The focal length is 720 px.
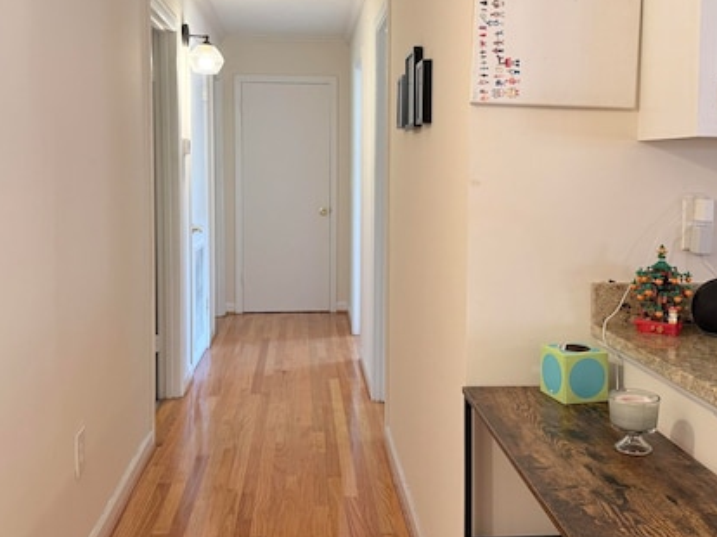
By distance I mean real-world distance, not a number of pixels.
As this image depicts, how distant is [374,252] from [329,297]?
2404 millimetres

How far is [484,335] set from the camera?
173cm

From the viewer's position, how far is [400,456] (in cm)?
298

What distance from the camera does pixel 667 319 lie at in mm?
1617

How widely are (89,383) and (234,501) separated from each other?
33.4 inches

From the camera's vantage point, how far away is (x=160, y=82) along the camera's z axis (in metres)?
3.76

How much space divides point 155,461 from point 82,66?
180 cm

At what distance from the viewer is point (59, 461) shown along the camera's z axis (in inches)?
81.3

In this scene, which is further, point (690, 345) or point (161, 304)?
point (161, 304)

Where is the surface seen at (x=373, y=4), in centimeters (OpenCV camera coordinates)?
(8, -147, 391)

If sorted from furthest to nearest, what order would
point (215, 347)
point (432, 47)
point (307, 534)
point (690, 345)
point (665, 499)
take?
point (215, 347) > point (307, 534) > point (432, 47) > point (690, 345) > point (665, 499)

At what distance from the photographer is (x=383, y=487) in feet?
9.87

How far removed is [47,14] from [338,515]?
197 cm

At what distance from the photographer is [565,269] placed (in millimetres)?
1712

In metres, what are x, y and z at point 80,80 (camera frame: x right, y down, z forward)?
(-0.84, -0.57, 2.16)

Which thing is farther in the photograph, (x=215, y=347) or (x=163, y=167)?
(x=215, y=347)

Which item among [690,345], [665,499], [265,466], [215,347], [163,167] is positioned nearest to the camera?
[665,499]

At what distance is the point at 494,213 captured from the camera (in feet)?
5.51

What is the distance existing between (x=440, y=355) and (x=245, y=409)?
2064 mm

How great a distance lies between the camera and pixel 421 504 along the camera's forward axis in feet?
8.09

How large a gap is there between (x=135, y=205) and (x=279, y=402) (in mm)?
1545

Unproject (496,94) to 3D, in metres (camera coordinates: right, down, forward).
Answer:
(0.32, -0.40, 1.62)

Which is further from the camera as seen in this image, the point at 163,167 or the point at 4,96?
the point at 163,167
